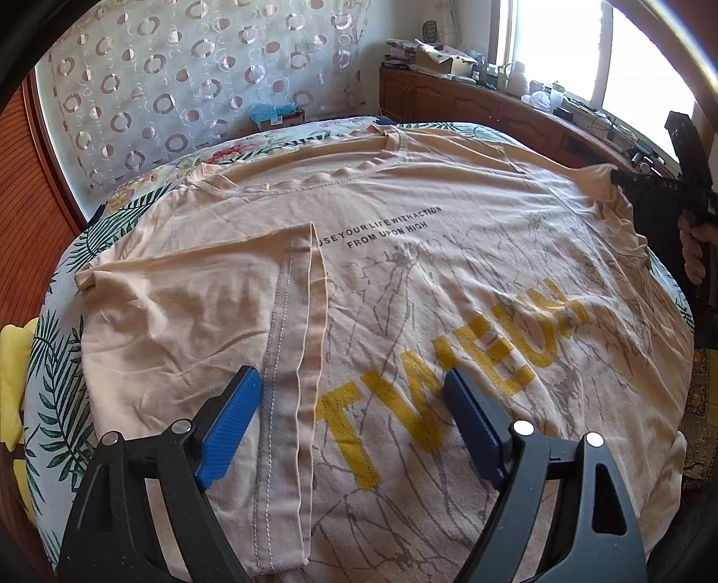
Q1. Tell me the distance from the viewpoint to the peach T-shirt @ (449, 251). Reply in plain English.
A1. Around 16.3 centimeters.

Q2. What distance is point (372, 355) from the camera at? Reply in plain English.
A2. 12.1 centimeters or so.

Q3. I'd like the distance from the camera to point (247, 376). Reply in plain English.
A3. Depth: 9.9 centimeters.

